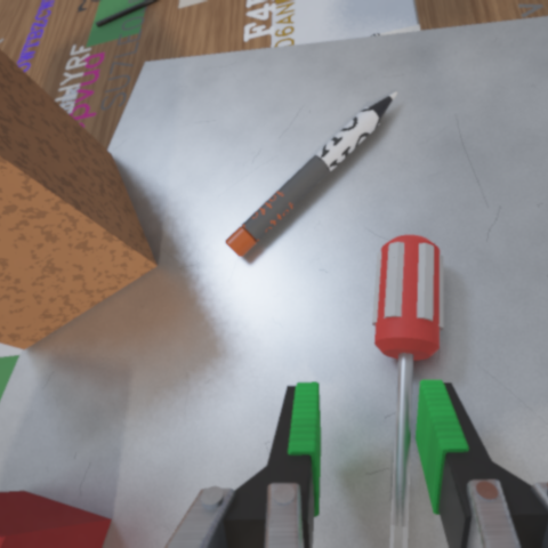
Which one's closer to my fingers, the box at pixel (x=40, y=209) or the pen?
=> the pen
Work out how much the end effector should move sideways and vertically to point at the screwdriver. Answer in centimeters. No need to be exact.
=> right: 1 cm and up: 2 cm
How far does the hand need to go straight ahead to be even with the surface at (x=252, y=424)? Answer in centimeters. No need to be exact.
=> 2 cm
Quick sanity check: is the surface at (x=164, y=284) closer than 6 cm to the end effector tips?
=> no
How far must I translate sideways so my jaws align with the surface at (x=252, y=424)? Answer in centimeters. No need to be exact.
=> left: 4 cm
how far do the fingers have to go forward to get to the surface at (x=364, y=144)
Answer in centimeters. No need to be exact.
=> 11 cm
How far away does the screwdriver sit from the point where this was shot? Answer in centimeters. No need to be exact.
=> 14 cm
